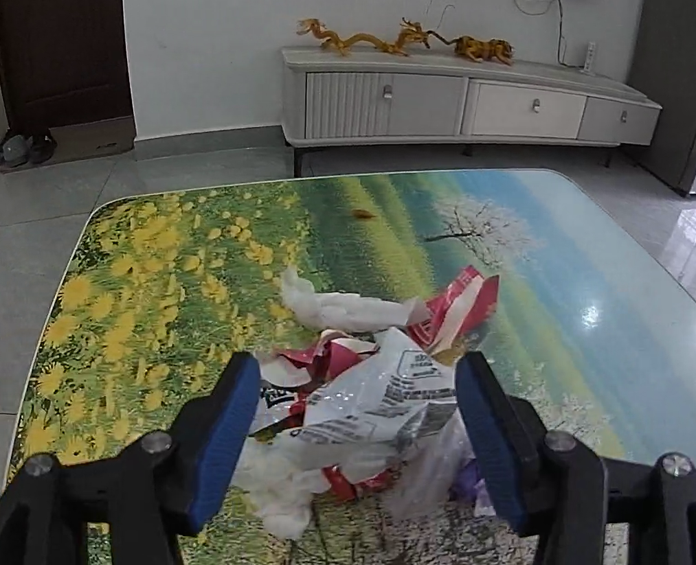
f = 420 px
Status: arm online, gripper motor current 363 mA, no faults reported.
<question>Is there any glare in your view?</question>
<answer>Yes, there is a bright spot of reflected light on the right side of the glossy tabletop.</answer>
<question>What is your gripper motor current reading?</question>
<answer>363 mA</answer>
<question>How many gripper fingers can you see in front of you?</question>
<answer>Two</answer>
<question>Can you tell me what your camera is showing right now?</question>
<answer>A pile of crumpled wrappers and tissues lies between two dark gripper fingers on a table printed with flowers and trees, with a low cabinet behind it.</answer>
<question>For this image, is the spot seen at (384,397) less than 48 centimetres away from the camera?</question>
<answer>yes</answer>
